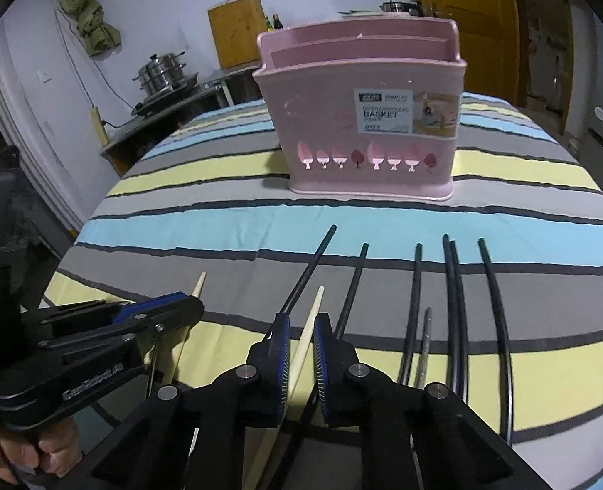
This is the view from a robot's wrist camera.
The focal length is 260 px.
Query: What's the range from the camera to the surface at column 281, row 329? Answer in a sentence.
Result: I'd say 4.2 inches.
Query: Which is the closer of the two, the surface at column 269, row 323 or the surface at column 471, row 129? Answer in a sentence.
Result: That's the surface at column 269, row 323.
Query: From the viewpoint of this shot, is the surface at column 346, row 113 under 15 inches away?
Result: yes
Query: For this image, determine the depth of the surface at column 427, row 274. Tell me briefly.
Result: Depth: 5.5 inches.
